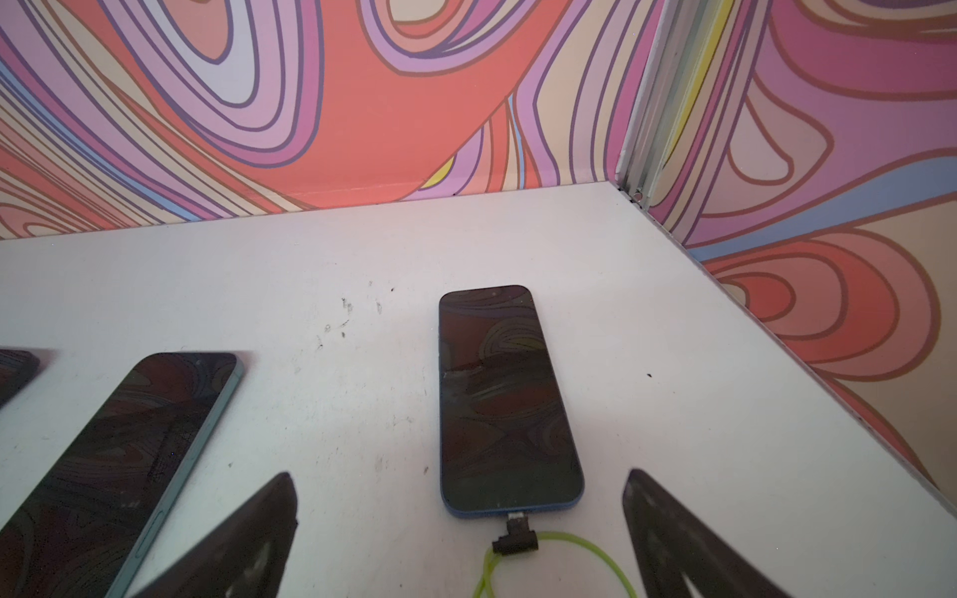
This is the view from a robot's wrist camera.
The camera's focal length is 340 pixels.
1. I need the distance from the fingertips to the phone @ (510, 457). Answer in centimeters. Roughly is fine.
9 cm
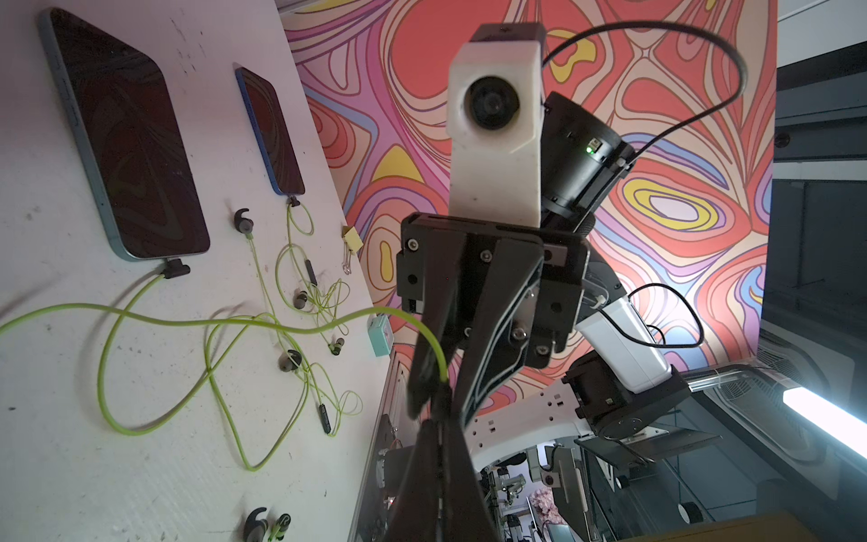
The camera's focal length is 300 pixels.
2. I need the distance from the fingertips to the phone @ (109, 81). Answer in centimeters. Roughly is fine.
30 cm
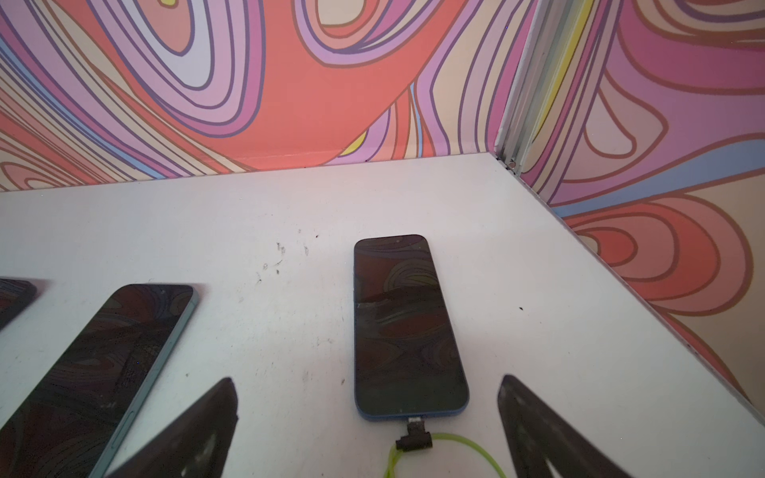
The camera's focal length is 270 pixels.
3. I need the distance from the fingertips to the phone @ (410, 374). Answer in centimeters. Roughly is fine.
9 cm
